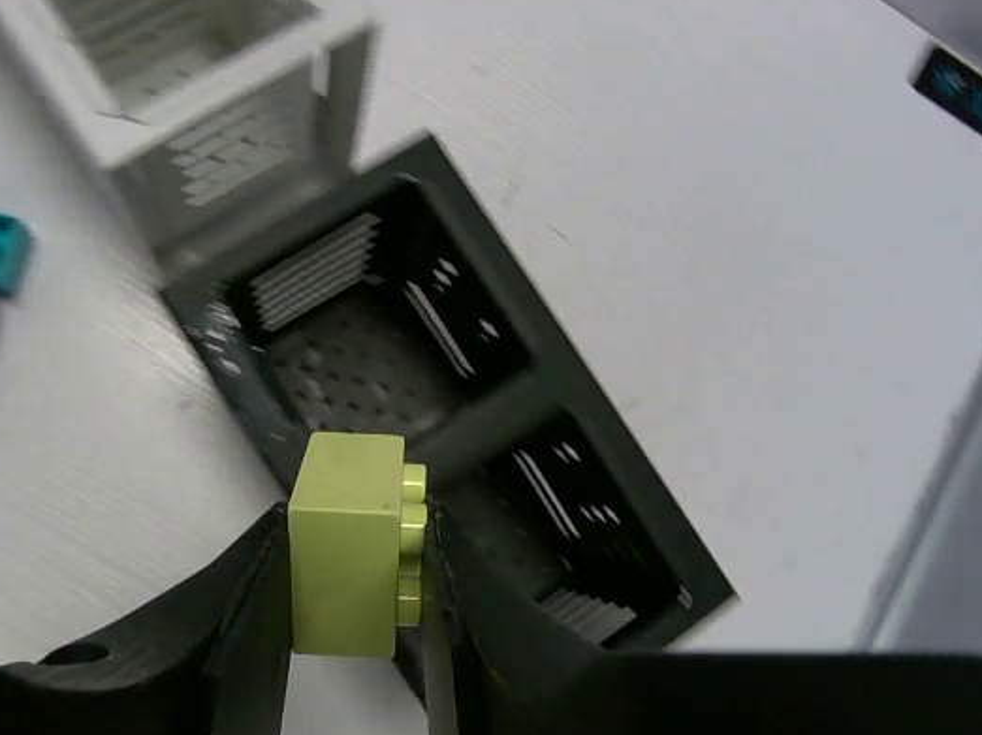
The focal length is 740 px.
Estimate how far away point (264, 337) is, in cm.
32.1
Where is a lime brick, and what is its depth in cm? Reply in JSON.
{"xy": [347, 574], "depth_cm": 13.1}
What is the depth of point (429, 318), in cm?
32.1
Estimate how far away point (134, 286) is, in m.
0.36
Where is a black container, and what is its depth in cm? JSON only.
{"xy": [226, 318], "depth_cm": 23.2}
